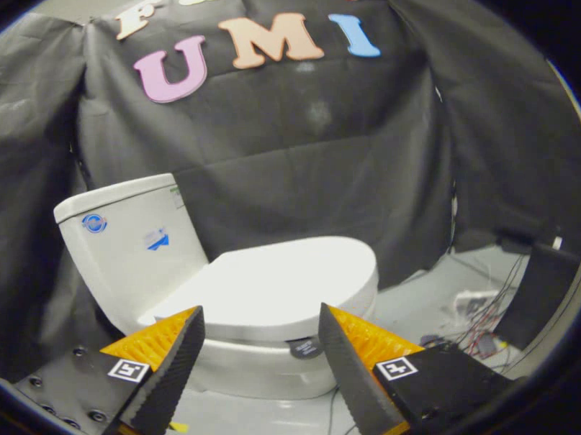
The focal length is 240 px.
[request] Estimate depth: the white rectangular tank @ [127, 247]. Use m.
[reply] 0.412
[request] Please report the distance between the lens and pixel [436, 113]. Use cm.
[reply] 81.9
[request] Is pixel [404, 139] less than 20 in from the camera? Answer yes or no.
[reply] No.
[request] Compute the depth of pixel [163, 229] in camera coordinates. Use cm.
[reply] 53.5
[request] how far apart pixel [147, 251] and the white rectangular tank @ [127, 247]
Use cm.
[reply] 5.6
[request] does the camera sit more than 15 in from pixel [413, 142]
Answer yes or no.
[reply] Yes.
